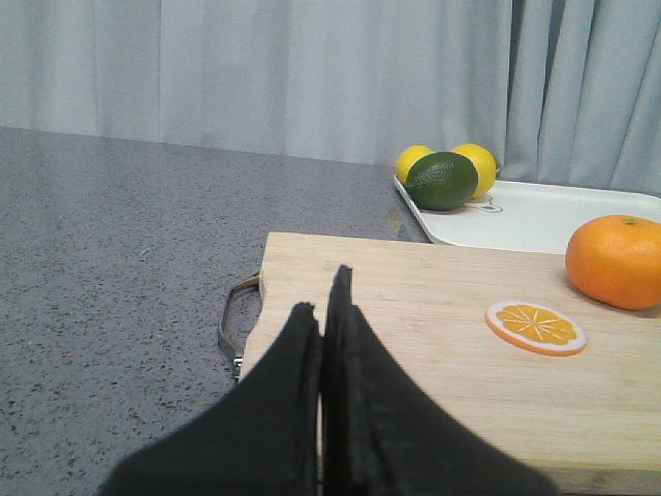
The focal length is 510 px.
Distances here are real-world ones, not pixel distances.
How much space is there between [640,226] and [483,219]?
0.215 metres

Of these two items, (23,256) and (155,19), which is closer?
(23,256)

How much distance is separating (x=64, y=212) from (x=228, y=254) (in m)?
0.169

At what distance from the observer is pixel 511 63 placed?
0.735 meters

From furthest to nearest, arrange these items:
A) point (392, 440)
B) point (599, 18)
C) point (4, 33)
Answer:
point (599, 18) → point (4, 33) → point (392, 440)

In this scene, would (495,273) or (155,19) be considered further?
(155,19)

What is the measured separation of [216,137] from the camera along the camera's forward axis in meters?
0.759

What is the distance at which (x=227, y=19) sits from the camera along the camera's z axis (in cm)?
70.1

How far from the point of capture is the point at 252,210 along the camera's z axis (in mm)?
518

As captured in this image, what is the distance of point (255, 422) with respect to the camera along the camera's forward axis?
69 mm

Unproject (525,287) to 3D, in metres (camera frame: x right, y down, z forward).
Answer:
(0.141, 0.045, 0.369)

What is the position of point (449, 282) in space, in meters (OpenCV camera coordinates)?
(0.085, 0.041, 0.362)

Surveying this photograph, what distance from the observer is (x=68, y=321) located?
11.61 inches

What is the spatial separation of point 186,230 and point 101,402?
22.5 cm

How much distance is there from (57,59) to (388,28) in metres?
0.463

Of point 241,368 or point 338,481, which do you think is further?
point 241,368

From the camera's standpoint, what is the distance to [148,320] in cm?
30.3

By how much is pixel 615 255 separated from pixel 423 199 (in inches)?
9.30

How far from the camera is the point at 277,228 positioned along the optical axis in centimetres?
47.4

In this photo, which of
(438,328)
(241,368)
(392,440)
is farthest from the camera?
(438,328)

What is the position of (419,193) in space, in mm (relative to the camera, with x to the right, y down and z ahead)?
(97, -34, 552)

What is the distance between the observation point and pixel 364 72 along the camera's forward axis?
737 mm

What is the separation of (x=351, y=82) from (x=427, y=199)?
0.272 meters
